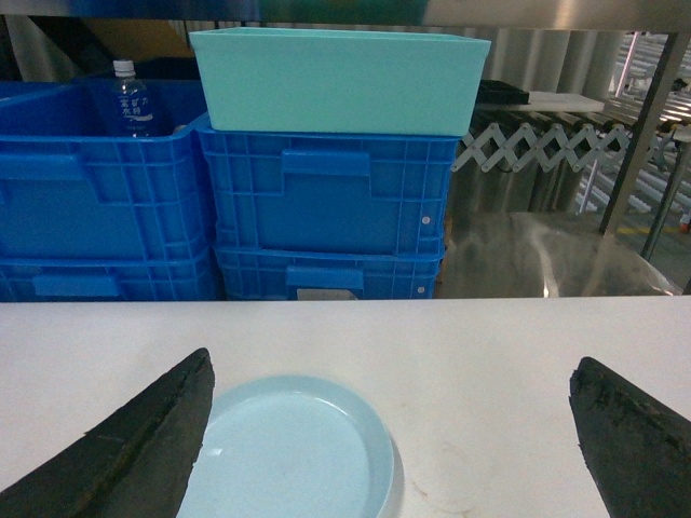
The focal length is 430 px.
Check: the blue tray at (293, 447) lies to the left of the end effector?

Yes

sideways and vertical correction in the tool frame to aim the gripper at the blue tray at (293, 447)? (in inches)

Left: 2.5 inches / down: 9.7 inches

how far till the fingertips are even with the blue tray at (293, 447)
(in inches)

6.6 inches

